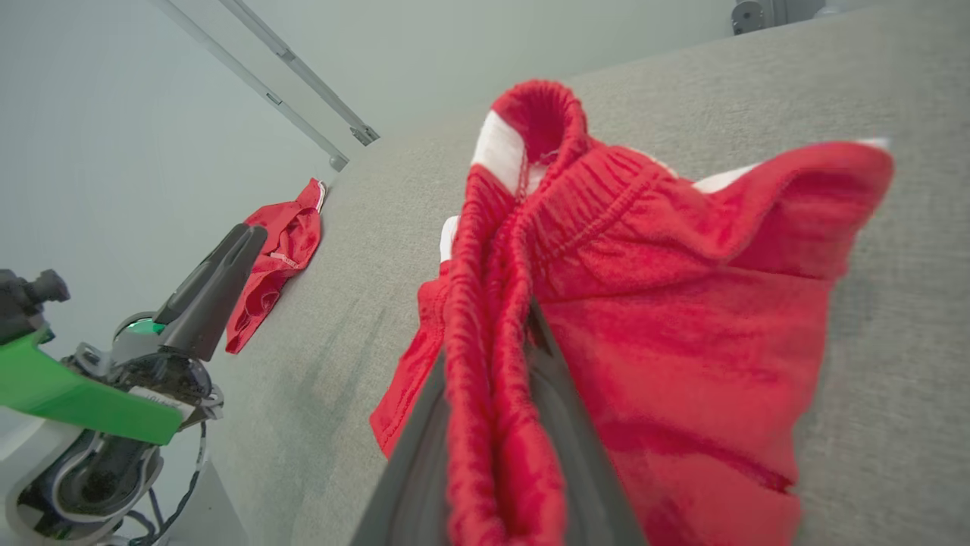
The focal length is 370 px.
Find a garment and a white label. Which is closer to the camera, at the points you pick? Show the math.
Garment: pixel (288, 218), depth ≈ 50.7 cm
White label: pixel (139, 391), depth ≈ 19.3 cm
Depths: 19.3 < 50.7
Answer: white label
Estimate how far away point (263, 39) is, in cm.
93.6
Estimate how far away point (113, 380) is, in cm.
19.1
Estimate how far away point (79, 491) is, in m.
0.19
